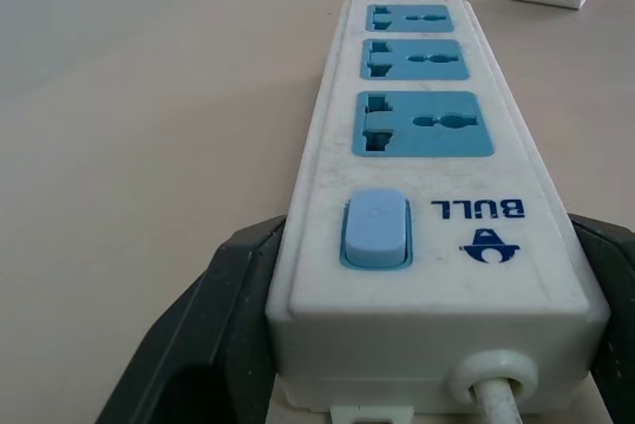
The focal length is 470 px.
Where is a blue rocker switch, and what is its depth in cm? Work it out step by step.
Location: (375, 230)
Opposite edges: (344, 229), (410, 229)
Span in pixels = 410 − 344 = 66 px
True span ≈ 1.2 cm
Distance from the camera = focal length × true span / span in pixels = 470 × 1.2 / 66 = 8.5 cm
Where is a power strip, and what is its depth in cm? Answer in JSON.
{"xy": [433, 276], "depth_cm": 7.7}
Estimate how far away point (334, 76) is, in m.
0.142
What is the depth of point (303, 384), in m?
0.084
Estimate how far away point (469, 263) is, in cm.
7.9
